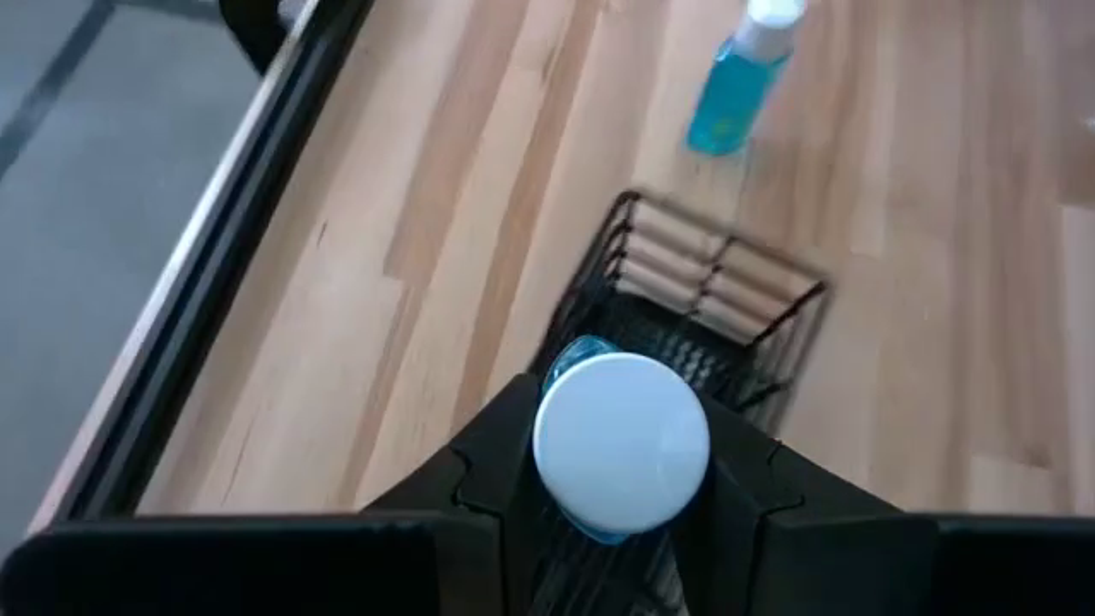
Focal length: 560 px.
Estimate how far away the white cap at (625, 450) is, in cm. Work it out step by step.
Real span ≈ 2.3 cm
Opposite edges: (538, 410), (700, 484)
Apparent span = √((700 - 538)² + (484 - 410)²) = 178 px
Depth = focal length × real span / apparent span = 560 × 2.3 / 178 = 7.2 cm
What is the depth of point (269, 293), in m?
0.279
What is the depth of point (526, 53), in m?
0.326
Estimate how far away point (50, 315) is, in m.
1.135
